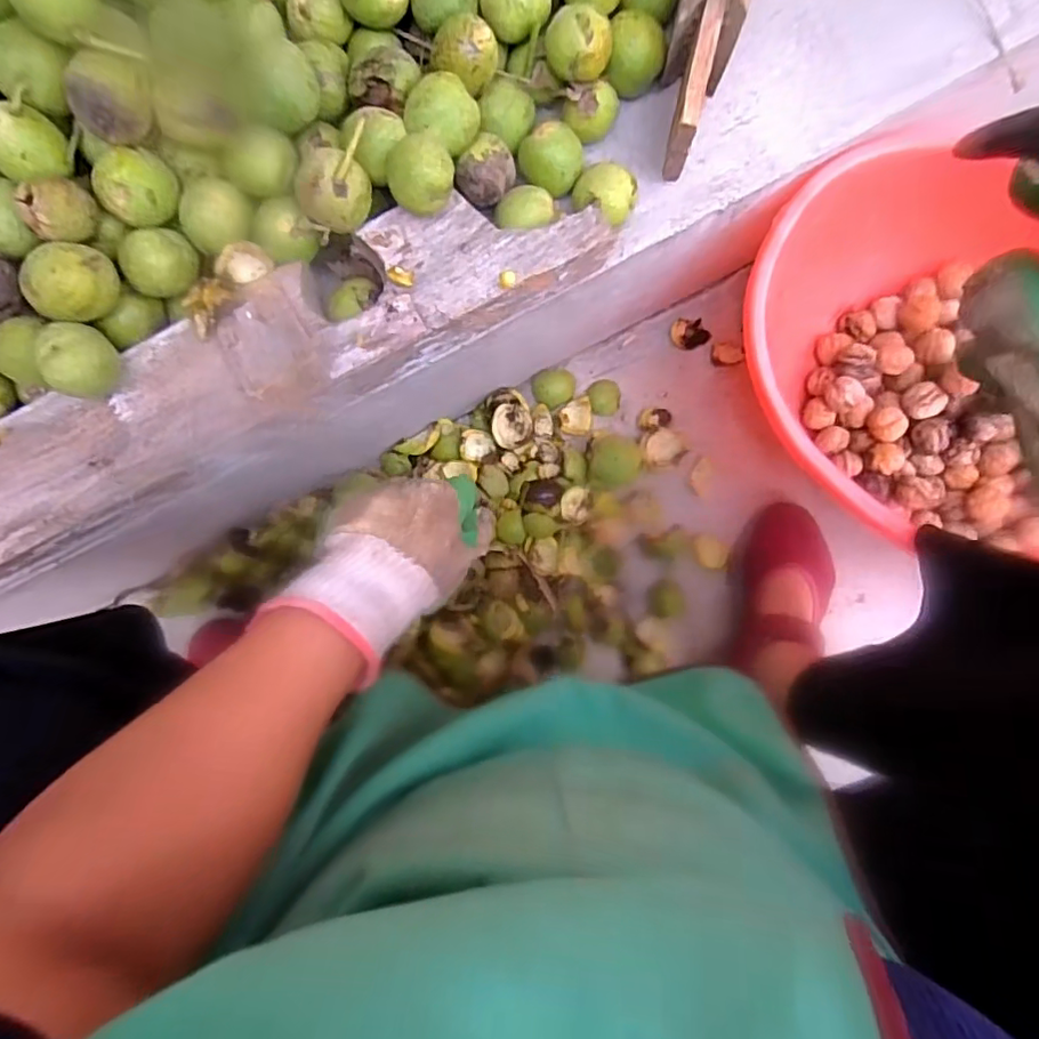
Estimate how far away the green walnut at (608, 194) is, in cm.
46.7
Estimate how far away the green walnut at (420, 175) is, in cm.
40.9
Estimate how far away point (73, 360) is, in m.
0.389
